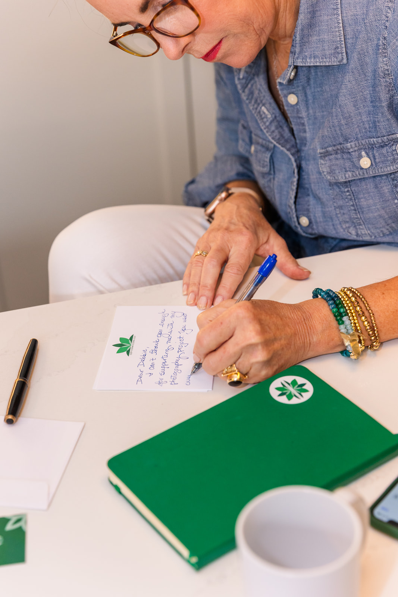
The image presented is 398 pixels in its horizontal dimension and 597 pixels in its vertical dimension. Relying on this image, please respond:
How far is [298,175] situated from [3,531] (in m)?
0.90

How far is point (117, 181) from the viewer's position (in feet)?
6.26

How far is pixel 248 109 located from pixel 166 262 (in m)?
0.42

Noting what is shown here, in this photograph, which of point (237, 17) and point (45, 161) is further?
point (45, 161)

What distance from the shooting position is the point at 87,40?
1.63 metres

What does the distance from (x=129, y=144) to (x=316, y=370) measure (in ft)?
4.59

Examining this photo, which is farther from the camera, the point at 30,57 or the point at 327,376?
the point at 30,57

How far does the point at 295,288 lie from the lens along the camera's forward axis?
907 millimetres

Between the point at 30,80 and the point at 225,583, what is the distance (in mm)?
1571

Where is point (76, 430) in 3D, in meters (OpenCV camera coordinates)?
(-0.15, 0.16, 0.63)

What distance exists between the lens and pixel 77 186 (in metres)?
1.82

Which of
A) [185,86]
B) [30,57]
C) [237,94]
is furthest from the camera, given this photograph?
[185,86]

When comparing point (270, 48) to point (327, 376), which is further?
point (270, 48)

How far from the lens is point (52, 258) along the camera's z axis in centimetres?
115

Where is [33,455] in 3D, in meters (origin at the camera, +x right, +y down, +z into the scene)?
(-0.20, 0.19, 0.60)

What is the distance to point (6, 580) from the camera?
0.47 m

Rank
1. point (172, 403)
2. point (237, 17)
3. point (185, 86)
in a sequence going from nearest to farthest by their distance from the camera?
point (172, 403)
point (237, 17)
point (185, 86)

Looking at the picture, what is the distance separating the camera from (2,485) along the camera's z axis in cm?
56

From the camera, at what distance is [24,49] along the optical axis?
1.55 metres

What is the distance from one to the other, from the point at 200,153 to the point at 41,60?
2.35 feet

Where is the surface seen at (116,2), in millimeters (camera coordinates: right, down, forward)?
(-132, -471, 812)

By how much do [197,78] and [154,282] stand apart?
1.08 meters

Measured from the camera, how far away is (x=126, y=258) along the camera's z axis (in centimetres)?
114
